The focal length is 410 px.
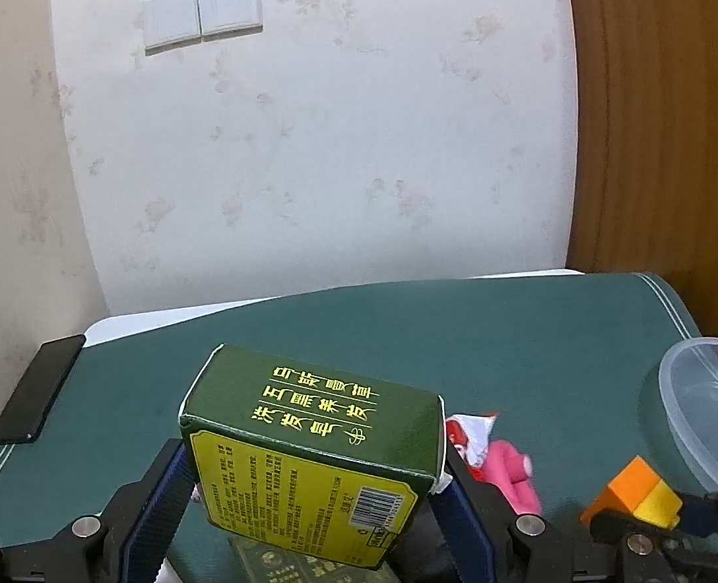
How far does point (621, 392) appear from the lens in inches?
11.53

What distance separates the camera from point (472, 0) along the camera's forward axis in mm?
490

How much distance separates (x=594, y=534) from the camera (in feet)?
0.45

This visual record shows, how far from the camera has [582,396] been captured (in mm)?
293

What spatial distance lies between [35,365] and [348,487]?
0.45 meters

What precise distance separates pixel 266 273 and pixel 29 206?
1.213 ft

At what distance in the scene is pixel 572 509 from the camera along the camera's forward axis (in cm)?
21.0

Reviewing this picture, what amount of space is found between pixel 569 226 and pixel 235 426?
726 millimetres

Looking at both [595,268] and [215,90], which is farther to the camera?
[595,268]

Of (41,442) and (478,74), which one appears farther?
(478,74)

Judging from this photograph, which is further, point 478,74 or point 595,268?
point 595,268

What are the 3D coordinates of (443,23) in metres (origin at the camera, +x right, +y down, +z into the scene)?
(0.135, -0.397, 0.502)

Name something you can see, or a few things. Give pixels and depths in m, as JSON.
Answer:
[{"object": "green table", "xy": [507, 348], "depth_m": 0.337}, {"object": "yellow label", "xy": [303, 502], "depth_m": 0.099}, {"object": "black phone", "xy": [39, 380], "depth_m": 0.331}]

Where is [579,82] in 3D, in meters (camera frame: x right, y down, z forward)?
(0.375, -0.355, 0.548)

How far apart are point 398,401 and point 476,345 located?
0.25 metres

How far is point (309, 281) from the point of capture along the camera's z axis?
0.64 meters

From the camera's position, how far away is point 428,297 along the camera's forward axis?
15.17 inches

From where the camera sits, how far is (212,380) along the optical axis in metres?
0.10
